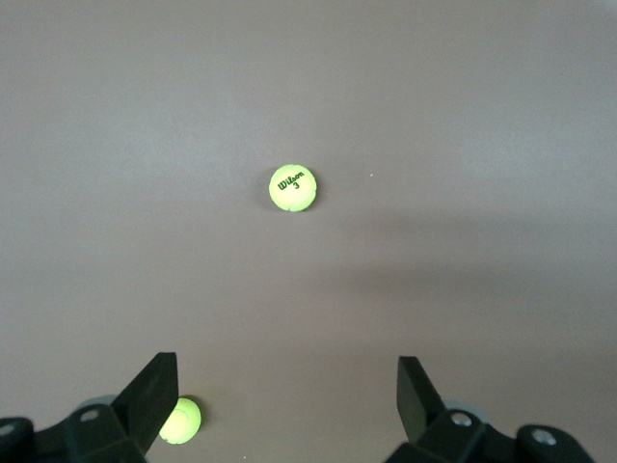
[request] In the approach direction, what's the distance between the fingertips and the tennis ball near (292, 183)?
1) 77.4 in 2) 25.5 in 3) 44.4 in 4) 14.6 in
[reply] 4)
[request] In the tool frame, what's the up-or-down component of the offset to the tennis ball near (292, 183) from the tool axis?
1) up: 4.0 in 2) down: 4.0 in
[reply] 1)
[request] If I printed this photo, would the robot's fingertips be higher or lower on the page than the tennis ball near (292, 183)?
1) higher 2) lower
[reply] 2)
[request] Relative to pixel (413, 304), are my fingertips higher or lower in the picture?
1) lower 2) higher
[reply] 1)
